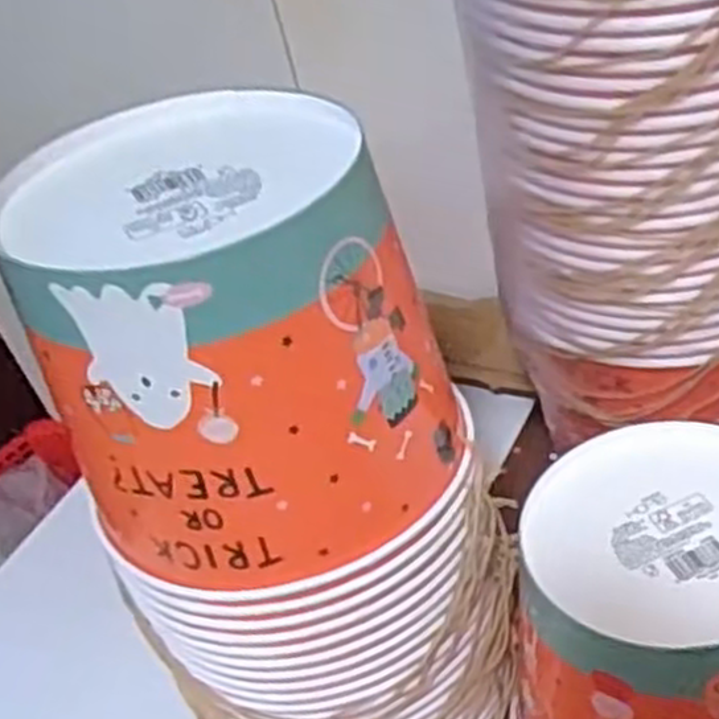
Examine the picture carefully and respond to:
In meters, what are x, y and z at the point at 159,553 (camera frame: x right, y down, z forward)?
(-0.076, 0.076, 0.393)

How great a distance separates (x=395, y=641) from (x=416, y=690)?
32mm

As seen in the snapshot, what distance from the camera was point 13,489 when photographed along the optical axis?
1.059 m

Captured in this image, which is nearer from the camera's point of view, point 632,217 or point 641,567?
point 641,567

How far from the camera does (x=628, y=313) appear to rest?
1.555 ft

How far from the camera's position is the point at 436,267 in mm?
748

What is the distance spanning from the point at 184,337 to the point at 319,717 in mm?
195

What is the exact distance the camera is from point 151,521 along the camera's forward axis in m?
0.388

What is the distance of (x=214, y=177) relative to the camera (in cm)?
39.1

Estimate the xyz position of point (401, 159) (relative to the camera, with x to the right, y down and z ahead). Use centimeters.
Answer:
(3.3, -13.6, 72.5)

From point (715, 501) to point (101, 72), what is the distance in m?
1.075

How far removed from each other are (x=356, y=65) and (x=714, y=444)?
37.5 centimetres

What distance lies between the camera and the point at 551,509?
16.82 inches

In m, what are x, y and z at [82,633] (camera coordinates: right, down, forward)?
(-0.161, 0.163, 0.601)

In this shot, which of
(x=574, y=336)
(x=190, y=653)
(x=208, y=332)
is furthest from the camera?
(x=574, y=336)

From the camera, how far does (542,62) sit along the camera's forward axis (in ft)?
1.381

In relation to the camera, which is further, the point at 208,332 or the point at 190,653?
the point at 190,653

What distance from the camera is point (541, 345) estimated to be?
53.2 cm

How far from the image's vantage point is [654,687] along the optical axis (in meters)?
0.363

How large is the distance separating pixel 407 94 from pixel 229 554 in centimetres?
42.2

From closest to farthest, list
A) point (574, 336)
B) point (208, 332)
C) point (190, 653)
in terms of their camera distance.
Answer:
1. point (208, 332)
2. point (190, 653)
3. point (574, 336)

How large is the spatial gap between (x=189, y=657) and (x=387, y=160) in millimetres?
397

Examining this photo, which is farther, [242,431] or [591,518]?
[591,518]
